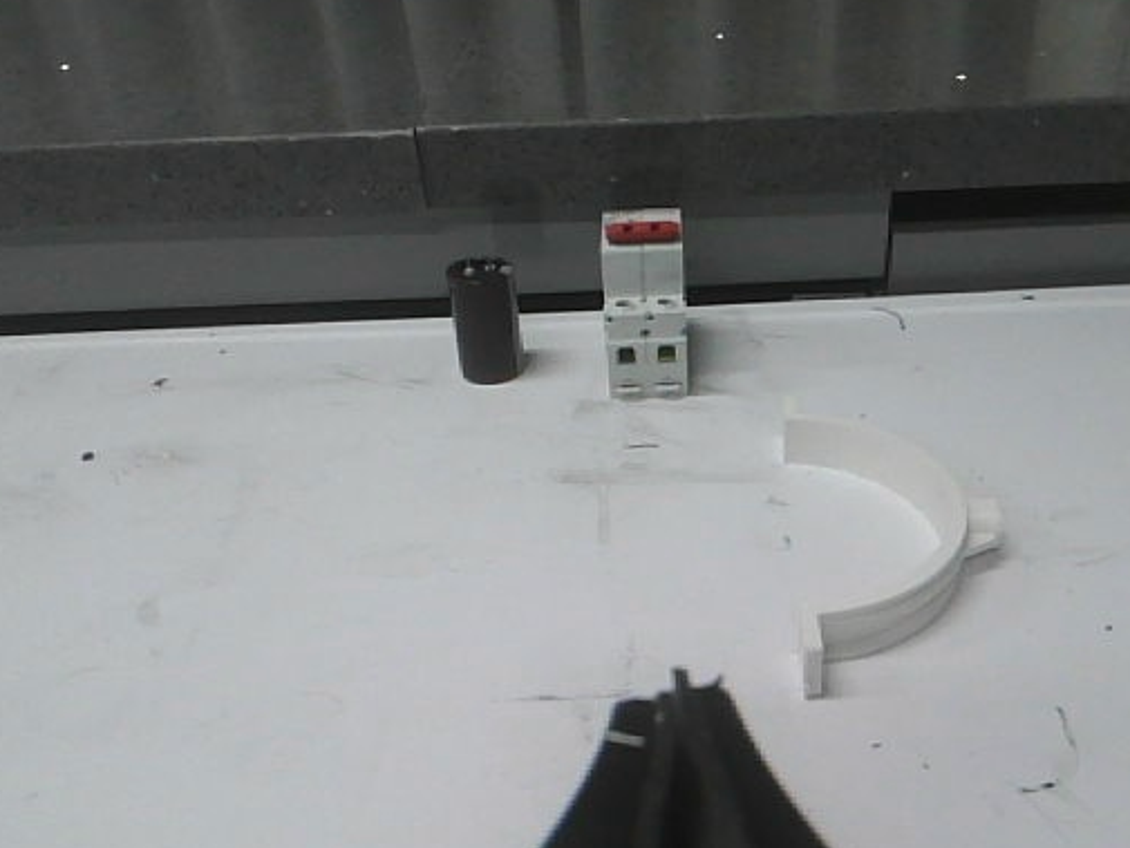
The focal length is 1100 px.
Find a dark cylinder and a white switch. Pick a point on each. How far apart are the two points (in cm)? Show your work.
Dark cylinder: pixel (482, 323), depth ≈ 48.7 cm
White switch: pixel (645, 303), depth ≈ 46.9 cm
Gap in the image plane ≈ 7.3 cm
Depth gap = 48.7 − 46.9 = 1.8 cm
Distance = √(gap in the image plane² + depth gap²) = √(7.3² + 1.8²) = 7.5 cm
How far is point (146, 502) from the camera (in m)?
0.436
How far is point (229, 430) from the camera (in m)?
0.480
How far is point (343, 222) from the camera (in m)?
0.542
